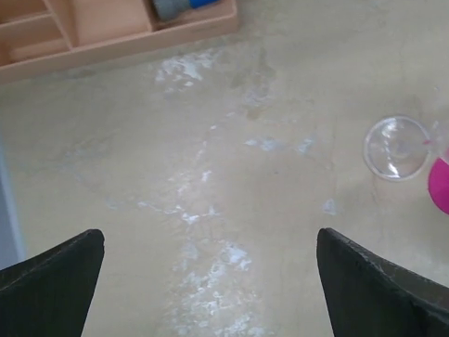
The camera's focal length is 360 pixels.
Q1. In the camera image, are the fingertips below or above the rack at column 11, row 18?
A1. The fingertips appear below the rack at column 11, row 18 in the camera image.

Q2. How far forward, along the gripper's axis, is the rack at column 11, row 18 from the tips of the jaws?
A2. The along-axis distance from the fingertips to the rack at column 11, row 18 works out to 27.1 cm.

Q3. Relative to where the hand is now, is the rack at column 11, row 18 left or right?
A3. With respect to the fingers, the rack at column 11, row 18 is located on the left.

